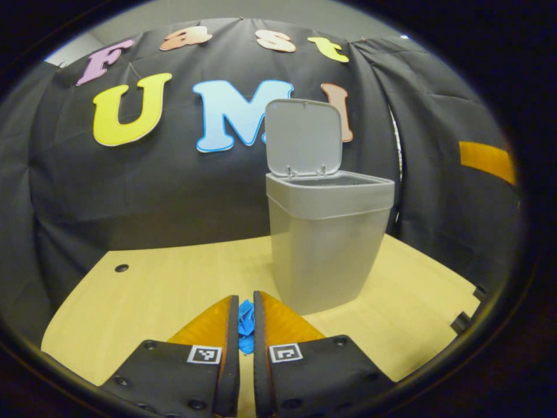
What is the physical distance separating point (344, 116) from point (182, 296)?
1.00 meters

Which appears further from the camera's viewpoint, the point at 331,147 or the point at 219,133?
the point at 219,133

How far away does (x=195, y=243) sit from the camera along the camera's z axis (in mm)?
654

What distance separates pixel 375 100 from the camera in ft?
2.58

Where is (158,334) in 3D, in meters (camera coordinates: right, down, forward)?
(-0.224, 0.290, 0.231)

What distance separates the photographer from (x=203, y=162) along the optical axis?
0.59 metres

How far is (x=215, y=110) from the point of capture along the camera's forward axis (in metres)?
0.55

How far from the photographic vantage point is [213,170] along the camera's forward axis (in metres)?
0.61

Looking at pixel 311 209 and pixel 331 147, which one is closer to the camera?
pixel 311 209

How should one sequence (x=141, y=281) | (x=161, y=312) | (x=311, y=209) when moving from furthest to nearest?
(x=141, y=281) → (x=161, y=312) → (x=311, y=209)

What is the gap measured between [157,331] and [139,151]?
2.106ft

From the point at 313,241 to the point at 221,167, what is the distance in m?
0.48

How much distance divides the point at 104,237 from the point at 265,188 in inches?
28.25

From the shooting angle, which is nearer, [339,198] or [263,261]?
[339,198]

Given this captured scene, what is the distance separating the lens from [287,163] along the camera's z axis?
425 millimetres

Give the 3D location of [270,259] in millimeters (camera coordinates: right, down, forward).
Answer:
(-21, 180, 569)

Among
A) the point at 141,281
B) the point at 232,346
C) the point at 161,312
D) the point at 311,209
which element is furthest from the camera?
the point at 141,281

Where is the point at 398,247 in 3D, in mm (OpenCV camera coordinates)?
(475, 158, 599)

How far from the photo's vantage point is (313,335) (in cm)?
7.5

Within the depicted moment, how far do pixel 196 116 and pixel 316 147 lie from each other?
0.44 metres

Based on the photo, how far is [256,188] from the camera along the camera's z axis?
678mm

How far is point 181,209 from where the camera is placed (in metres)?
0.60

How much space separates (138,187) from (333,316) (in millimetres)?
742
